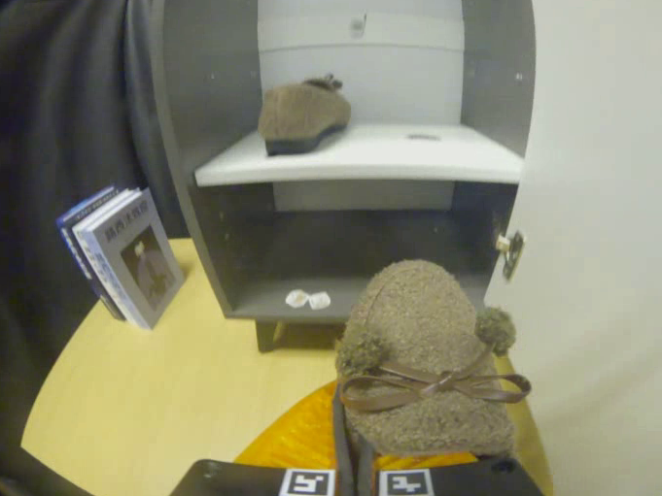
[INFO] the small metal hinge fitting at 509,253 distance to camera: 31 centimetres
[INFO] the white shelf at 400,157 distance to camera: 30 centimetres
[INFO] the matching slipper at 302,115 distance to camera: 29 centimetres
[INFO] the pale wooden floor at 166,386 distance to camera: 41 centimetres
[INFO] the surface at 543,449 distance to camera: 20 centimetres
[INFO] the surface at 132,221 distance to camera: 49 centimetres
